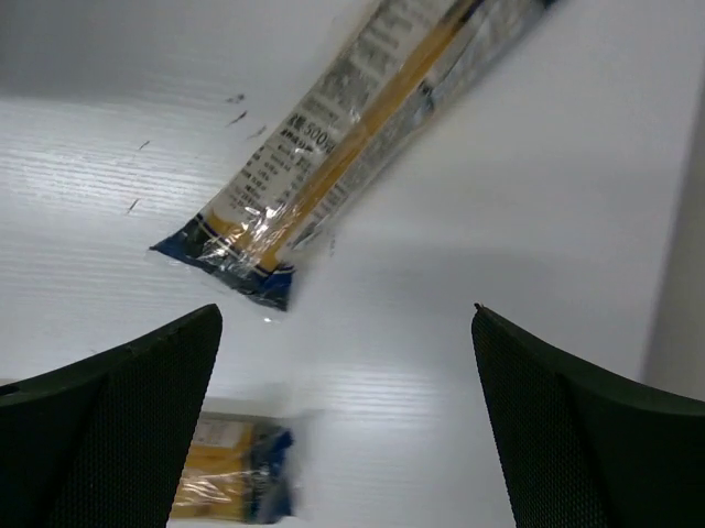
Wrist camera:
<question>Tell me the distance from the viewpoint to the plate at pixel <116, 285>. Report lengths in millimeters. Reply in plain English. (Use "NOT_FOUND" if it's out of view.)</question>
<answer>NOT_FOUND</answer>
